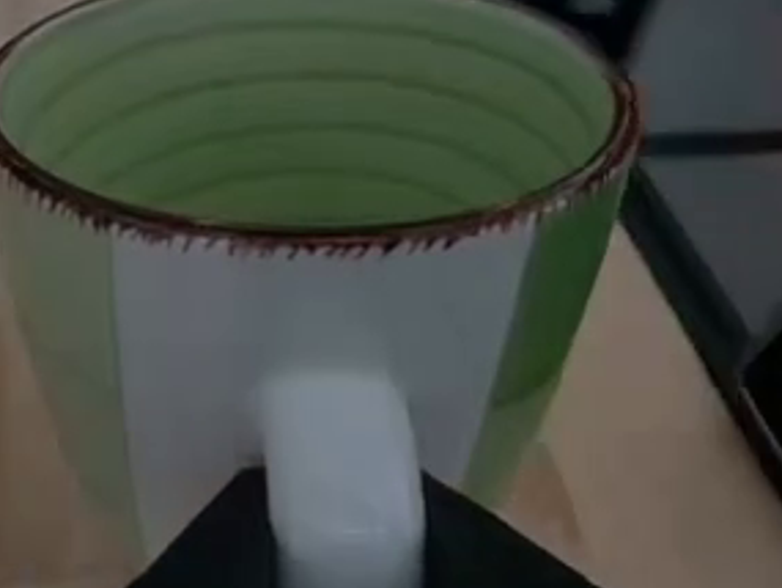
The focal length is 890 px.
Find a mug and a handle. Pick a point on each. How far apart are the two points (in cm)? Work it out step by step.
Mug: at (305, 152), depth ≈ 15.9 cm
Handle: at (330, 410), depth ≈ 9.5 cm
Difference in the image plane ≈ 4.3 cm
Depth difference = 15.9 - 9.5 = 6.4 cm
Total distance = sqrt(difference in the image plane^2 + depth difference^2) = sqrt(4.3^2 + 6.4^2) = 7.7 cm
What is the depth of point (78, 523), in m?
0.208
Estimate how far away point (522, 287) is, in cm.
10.0
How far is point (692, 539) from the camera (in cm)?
22.1
